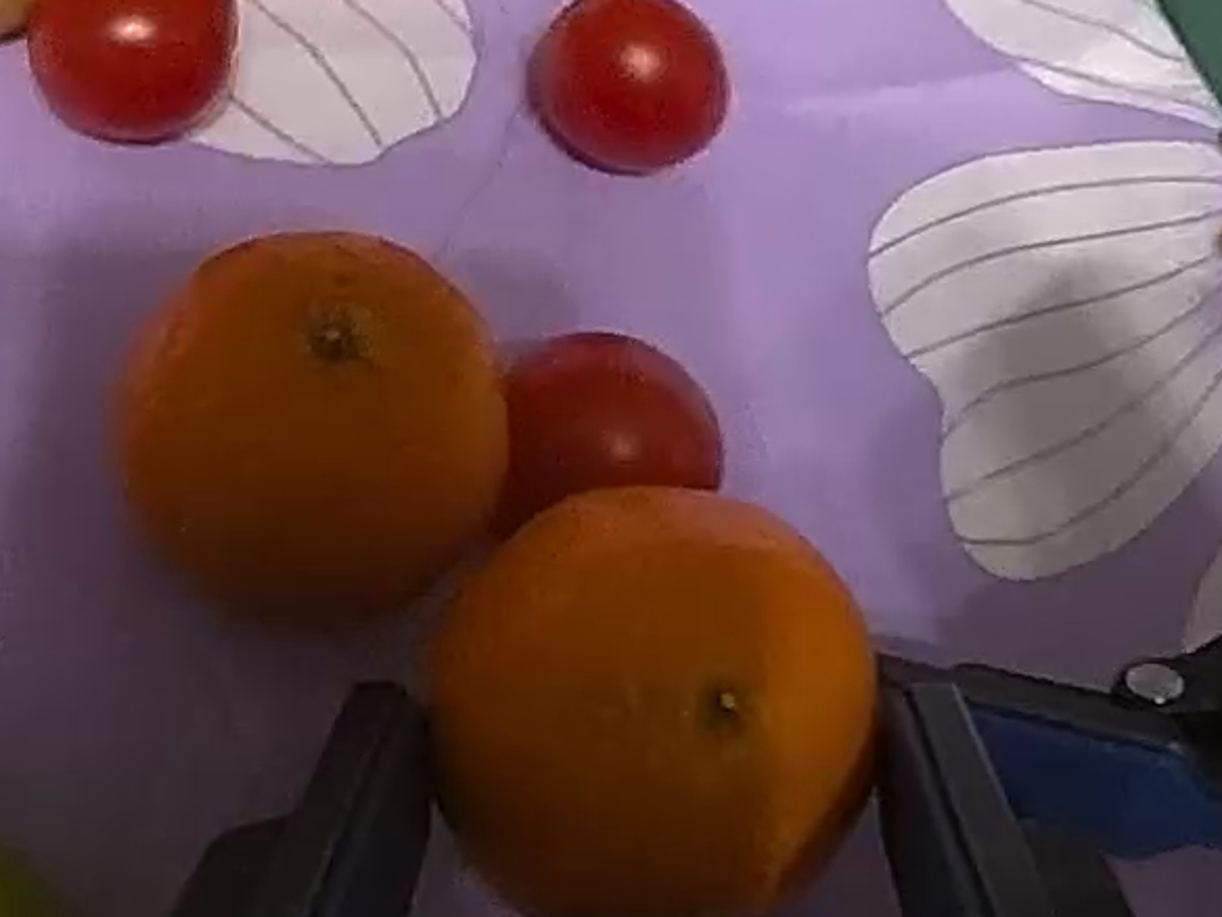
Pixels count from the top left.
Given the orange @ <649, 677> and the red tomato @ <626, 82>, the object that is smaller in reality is the red tomato.
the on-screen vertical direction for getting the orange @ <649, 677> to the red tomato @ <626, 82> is up
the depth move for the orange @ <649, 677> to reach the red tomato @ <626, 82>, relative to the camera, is farther
